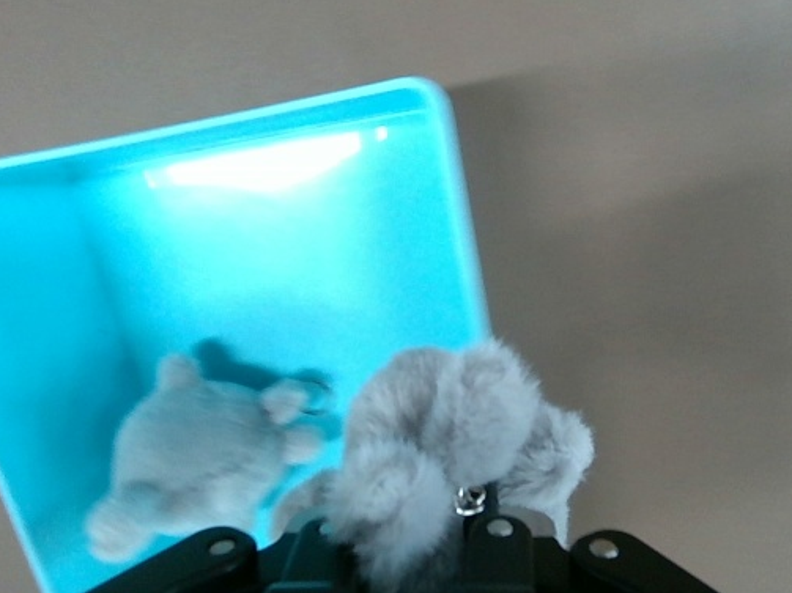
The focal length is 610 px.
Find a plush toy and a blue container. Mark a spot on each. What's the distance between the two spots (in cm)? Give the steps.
Plush toy: pixel (205, 447), depth ≈ 32.8 cm
Blue container: pixel (293, 232), depth ≈ 35.4 cm
Difference in the image plane ≈ 12.5 cm
Depth difference = 35.4 - 32.8 = 2.6 cm
Total distance = √(difference in the image plane² + depth difference²) = √(12.5² + 2.6²) = 12.8 cm
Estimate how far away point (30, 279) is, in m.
0.320
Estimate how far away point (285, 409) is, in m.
0.359
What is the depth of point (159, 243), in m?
0.358
